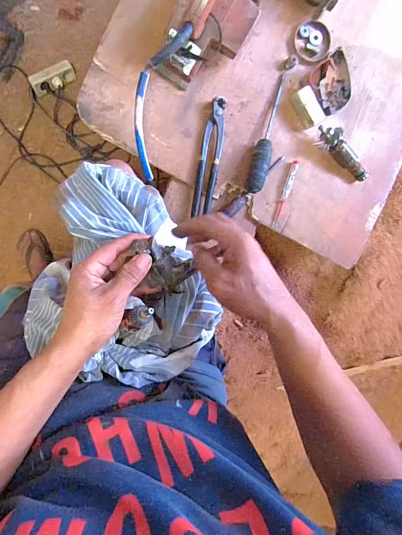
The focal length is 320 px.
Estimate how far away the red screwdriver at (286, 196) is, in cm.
62.3
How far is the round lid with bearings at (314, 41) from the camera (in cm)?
60.4
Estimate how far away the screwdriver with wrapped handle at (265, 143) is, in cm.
59.6
